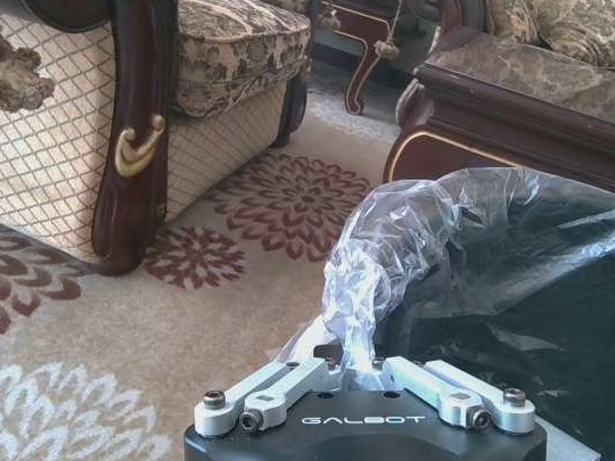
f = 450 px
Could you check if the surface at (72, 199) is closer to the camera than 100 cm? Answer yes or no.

yes

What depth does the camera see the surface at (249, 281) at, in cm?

95.8 cm

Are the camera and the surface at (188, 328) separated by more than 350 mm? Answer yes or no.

yes

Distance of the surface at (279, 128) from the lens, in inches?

57.9 in

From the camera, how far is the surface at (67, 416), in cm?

63.3 cm

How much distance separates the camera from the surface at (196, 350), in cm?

77.8 cm

